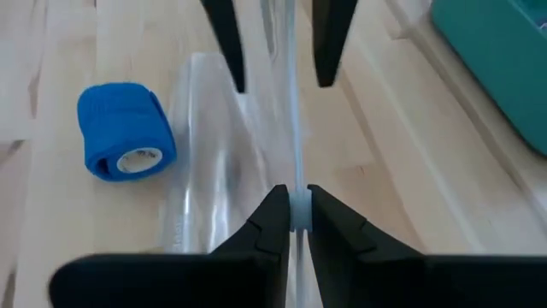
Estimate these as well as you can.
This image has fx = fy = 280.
Give me the fingertip distance to the roll. Measure in cm.
=> ~11.8cm.
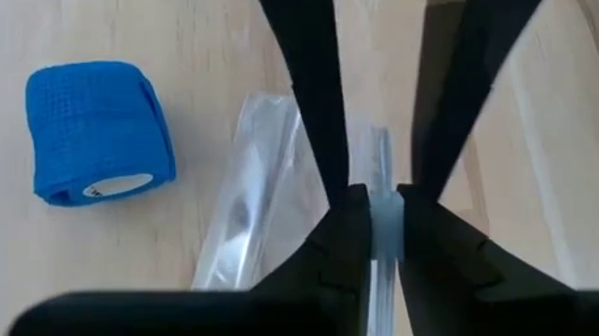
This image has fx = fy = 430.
Give me the fingertip distance to the roll. Measure in cm.
=> ~13.3cm.
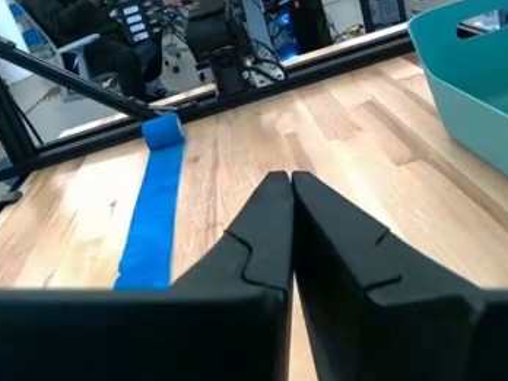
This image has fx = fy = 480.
Give me the fingertip distance to the blue roll at [145, 267]. Measure in cm.
=> ~35.2cm.
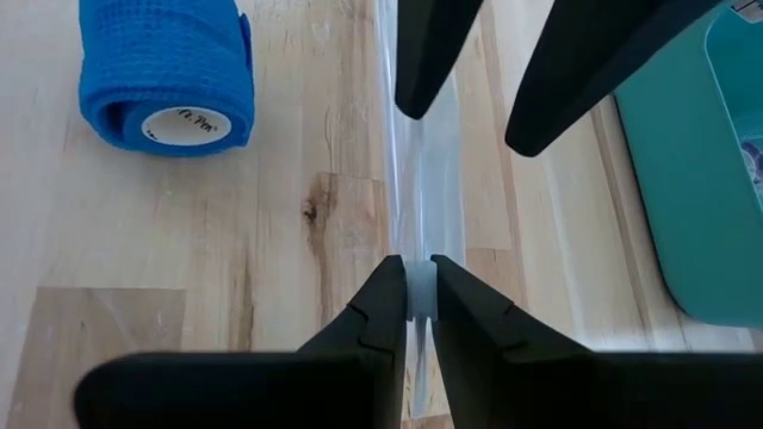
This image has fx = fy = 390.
Give me the fingertip distance to the roll. Measure in cm.
=> ~9.6cm.
